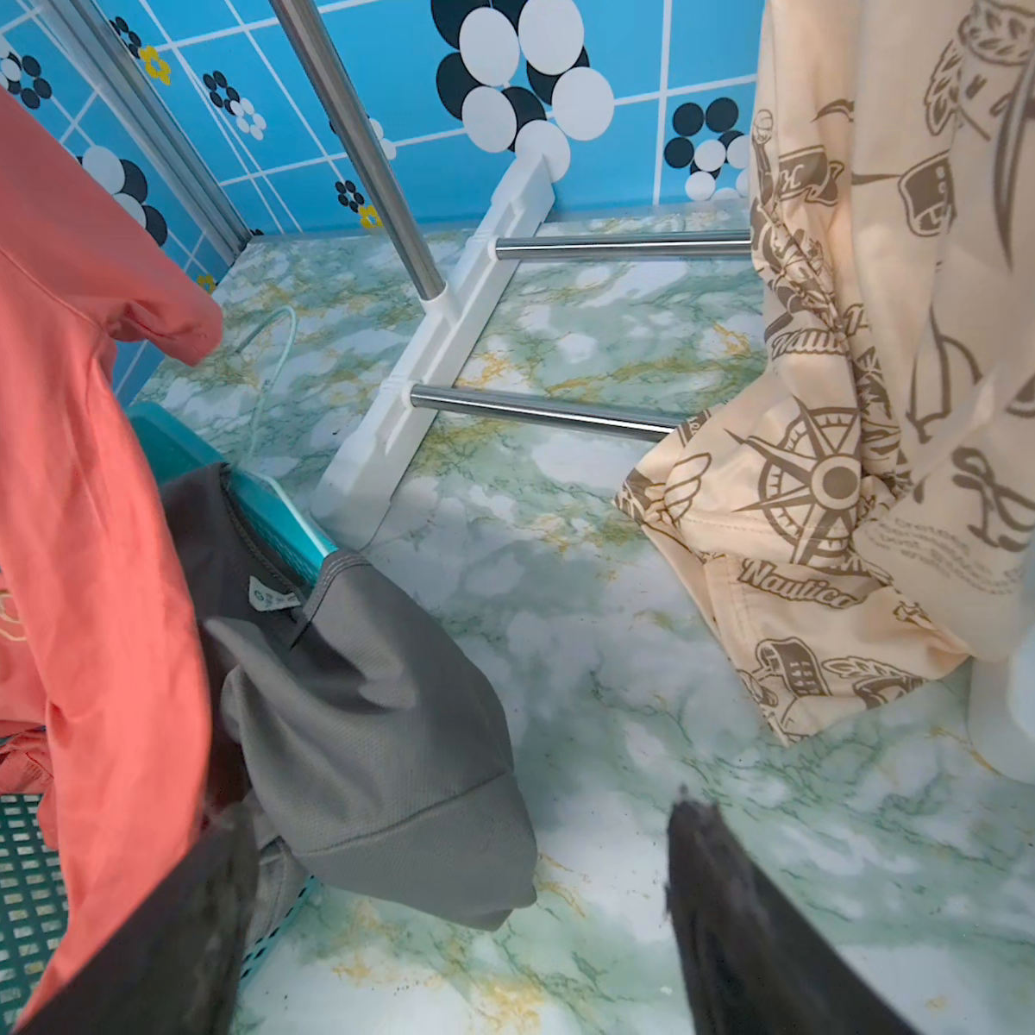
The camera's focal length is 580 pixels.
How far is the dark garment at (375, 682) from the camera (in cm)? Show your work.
True size ≈ 8.9 cm
Edge pixels: (241, 752), (453, 642)
Apparent size = √((453 - 241)² + (752 - 642)²) = 239 px
Depth = focal length × true size / apparent size = 580 × 8.9 / 239 = 21.6 cm
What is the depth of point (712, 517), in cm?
31.4
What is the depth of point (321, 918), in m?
0.31
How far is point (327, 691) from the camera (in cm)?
22.2
